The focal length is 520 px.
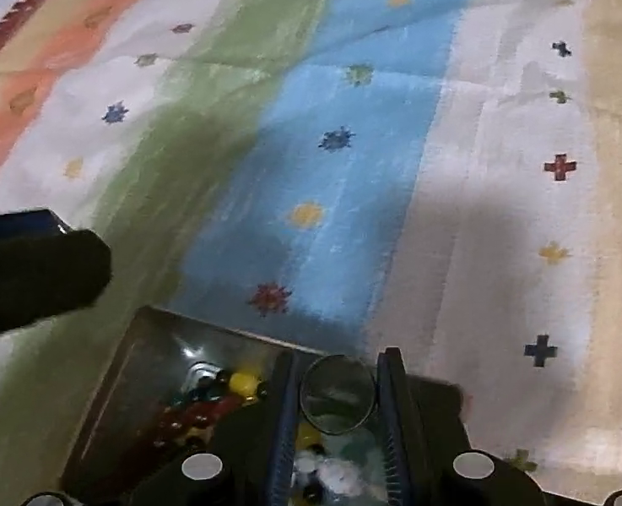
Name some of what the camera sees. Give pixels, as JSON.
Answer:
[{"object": "thin silver ring", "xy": [338, 392]}]

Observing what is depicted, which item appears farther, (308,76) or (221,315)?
(308,76)

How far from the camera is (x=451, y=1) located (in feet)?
1.272

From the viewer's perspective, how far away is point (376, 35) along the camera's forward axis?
1.221 feet

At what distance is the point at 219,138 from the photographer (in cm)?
35.0

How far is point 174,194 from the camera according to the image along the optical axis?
1.076ft

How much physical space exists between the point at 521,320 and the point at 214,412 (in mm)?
157

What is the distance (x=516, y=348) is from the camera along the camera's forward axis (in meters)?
0.235

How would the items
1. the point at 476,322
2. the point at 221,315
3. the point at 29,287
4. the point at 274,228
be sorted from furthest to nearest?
the point at 274,228 → the point at 221,315 → the point at 476,322 → the point at 29,287

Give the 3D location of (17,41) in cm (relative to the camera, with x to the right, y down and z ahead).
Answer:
(-35.2, -24.6, 50.9)

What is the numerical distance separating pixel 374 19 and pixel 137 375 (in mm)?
325

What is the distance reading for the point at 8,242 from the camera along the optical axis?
9.5 cm

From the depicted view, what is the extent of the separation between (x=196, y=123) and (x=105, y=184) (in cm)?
7.9

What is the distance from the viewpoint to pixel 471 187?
288 mm

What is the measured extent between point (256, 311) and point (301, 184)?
8.6cm

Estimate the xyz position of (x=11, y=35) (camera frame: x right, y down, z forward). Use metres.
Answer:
(-0.374, -0.264, 0.524)

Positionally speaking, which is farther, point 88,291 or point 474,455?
point 88,291

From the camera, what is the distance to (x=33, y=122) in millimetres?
405
